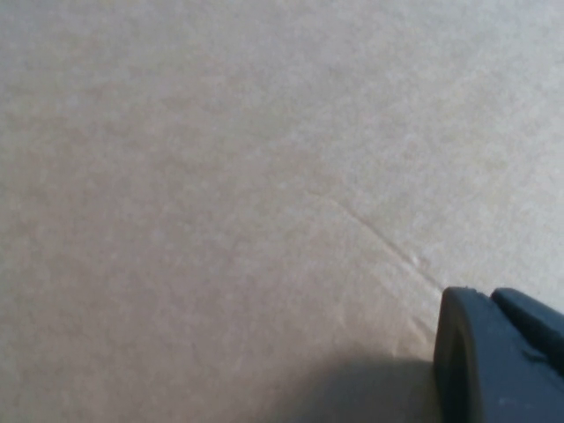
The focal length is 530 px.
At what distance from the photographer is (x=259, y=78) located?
188mm

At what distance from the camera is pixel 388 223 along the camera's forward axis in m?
0.161

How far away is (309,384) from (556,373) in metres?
0.060

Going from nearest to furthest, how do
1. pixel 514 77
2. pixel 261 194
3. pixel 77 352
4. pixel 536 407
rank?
pixel 536 407
pixel 77 352
pixel 261 194
pixel 514 77

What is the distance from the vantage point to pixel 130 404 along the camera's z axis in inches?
4.75

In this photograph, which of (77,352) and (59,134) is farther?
(59,134)

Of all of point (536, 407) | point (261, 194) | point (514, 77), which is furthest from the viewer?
point (514, 77)

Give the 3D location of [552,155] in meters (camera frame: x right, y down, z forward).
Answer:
(0.097, -0.022, 0.190)

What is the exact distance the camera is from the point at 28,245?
13.9 cm

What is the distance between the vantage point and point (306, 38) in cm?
20.6

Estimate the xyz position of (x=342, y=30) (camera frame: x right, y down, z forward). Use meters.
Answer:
(0.026, -0.075, 0.212)

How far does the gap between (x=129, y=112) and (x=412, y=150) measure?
0.307ft

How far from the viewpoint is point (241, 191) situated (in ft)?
0.521

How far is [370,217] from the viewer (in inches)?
6.34

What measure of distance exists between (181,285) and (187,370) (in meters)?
0.022

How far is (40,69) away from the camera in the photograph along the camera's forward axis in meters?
0.174

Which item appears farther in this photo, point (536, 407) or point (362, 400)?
point (362, 400)

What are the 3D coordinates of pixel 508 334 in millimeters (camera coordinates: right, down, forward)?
(41, 20, 95)

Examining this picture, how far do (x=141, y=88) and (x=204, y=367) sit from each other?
96 mm

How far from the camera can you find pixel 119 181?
6.07 inches

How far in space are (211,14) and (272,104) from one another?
0.050 m

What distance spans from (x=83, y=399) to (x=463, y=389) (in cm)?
8.1

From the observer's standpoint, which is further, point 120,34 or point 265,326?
point 120,34
